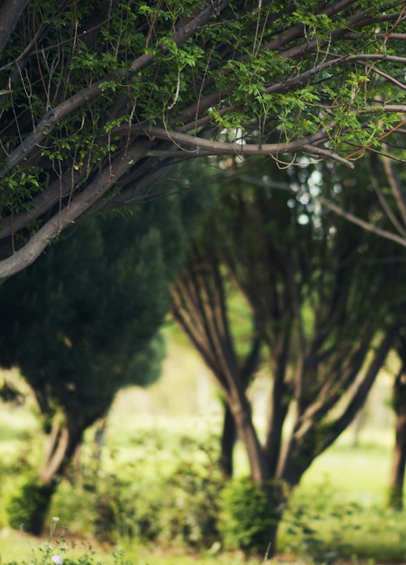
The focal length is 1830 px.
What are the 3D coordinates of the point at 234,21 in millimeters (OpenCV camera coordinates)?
(144, -1203, 8461)

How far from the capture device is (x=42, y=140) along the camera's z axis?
8.39 metres

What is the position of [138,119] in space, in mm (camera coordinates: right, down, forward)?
(-316, -795, 8937)

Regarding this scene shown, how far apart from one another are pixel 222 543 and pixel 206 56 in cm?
1284

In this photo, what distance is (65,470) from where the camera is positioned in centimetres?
2173

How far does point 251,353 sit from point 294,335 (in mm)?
5861

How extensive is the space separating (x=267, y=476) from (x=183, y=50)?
13569 millimetres

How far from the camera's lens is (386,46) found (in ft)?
28.3

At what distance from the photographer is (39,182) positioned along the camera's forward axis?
9.24 metres

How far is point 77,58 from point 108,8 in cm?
61

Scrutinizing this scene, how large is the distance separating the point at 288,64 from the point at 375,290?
13.5 m

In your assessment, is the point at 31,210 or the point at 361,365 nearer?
the point at 31,210

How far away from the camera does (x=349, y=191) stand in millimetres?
21897

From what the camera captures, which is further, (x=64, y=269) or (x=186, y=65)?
(x=64, y=269)

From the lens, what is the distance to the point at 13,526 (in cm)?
2197

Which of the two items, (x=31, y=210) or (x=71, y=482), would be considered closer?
(x=31, y=210)

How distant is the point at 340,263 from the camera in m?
22.0

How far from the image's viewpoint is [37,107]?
8.77 meters

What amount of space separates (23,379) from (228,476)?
6.23 m

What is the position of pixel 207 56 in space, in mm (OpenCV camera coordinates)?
(22, -1097, 8909)

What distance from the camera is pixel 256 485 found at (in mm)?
20693

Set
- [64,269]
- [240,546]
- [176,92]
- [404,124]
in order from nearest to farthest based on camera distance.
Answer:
[176,92] → [404,124] → [64,269] → [240,546]

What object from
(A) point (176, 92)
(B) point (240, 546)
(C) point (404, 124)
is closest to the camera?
(A) point (176, 92)
